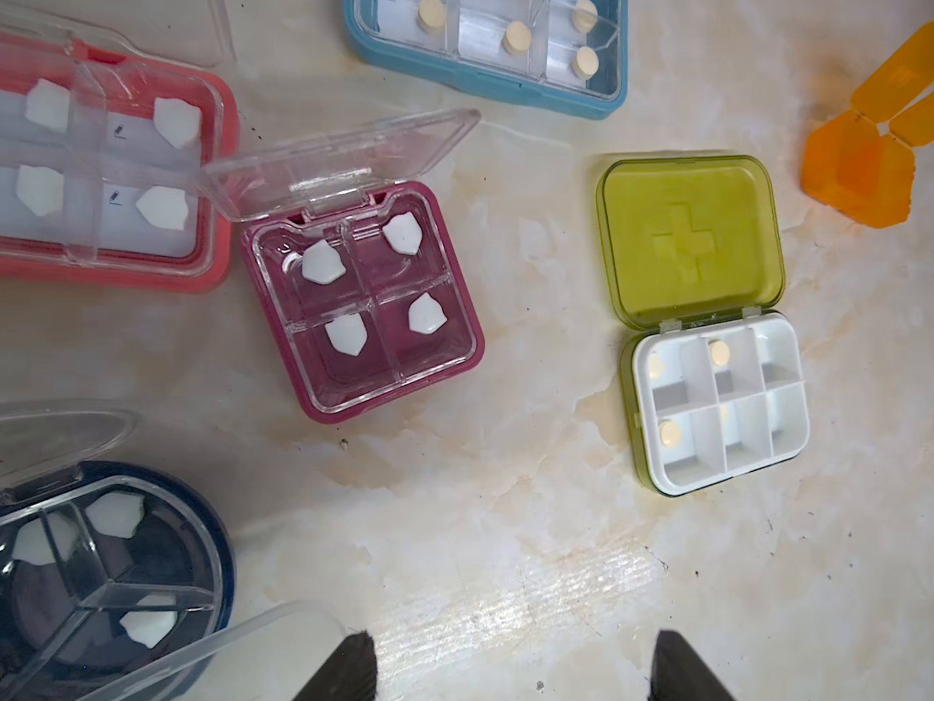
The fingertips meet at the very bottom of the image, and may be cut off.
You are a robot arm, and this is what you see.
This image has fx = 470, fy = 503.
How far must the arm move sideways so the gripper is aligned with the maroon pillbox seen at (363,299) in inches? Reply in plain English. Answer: The left-right offset of the maroon pillbox seen at (363,299) with respect to the end effector is 2.0 inches left.
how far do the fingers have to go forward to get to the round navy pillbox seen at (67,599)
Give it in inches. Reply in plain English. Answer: The round navy pillbox seen at (67,599) lies ahead of the gripper tips, along the gripper axis, by 1.3 inches.
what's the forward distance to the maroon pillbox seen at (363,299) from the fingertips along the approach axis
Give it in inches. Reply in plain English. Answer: The along-axis distance from the fingertips to the maroon pillbox seen at (363,299) works out to 4.1 inches.
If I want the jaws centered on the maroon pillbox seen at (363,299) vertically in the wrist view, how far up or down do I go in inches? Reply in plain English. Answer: For the arm to point straight at the maroon pillbox seen at (363,299), its up/down shift in the gripper's own frame is 1.7 inches up.
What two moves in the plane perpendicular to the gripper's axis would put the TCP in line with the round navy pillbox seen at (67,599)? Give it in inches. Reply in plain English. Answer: To center the round navy pillbox seen at (67,599) on the tool axis, the gripper moves 4.9 inches left and 0.8 inches down.
